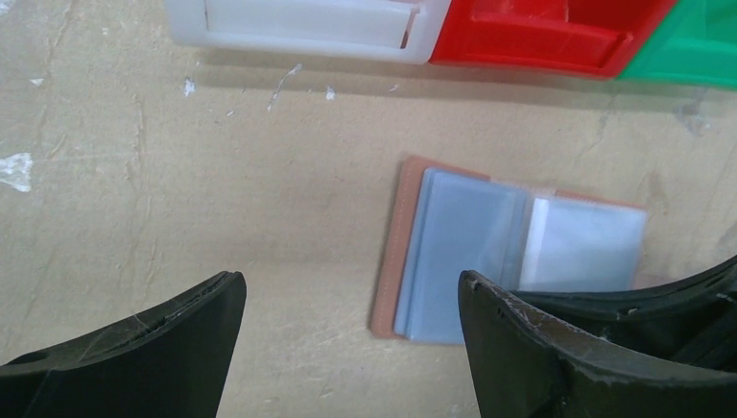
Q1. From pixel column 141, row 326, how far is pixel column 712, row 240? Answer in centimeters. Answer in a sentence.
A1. As the crow flies, pixel column 141, row 326 to pixel column 712, row 240 is 38.4cm.

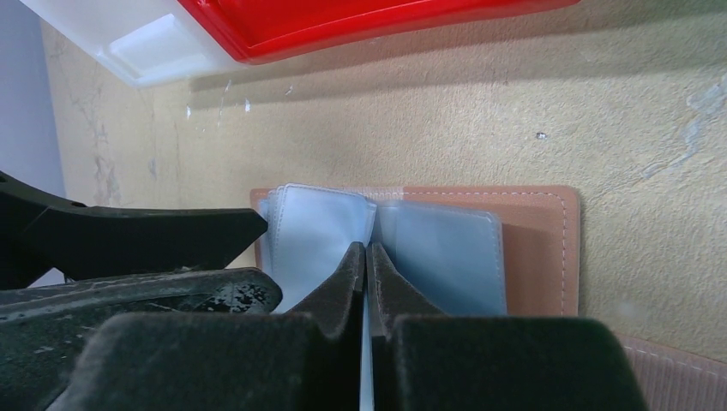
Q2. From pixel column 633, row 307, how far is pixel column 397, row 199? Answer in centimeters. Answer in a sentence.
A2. As the crow flies, pixel column 633, row 307 to pixel column 397, row 199 is 8.2cm.

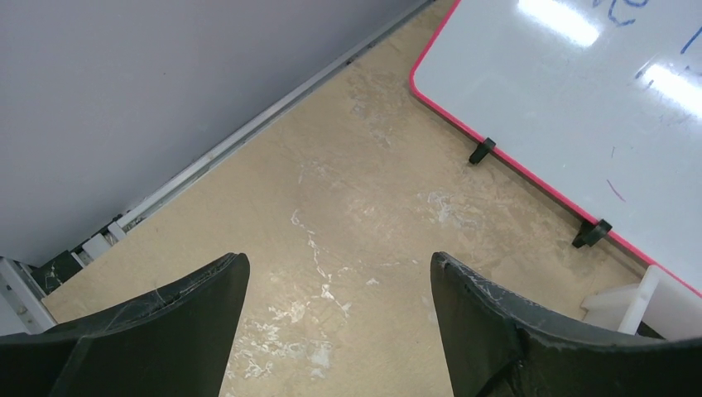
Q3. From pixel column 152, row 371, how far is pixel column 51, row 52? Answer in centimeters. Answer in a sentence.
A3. As the crow flies, pixel column 152, row 371 to pixel column 51, row 52 is 28.4cm.

